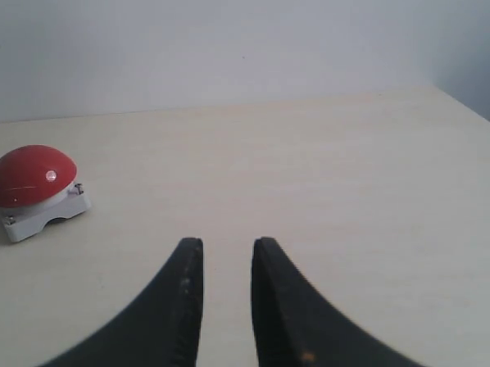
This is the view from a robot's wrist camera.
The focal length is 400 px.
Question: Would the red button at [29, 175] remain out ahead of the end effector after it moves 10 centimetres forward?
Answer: yes

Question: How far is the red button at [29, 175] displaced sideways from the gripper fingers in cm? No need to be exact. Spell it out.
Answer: left by twenty centimetres

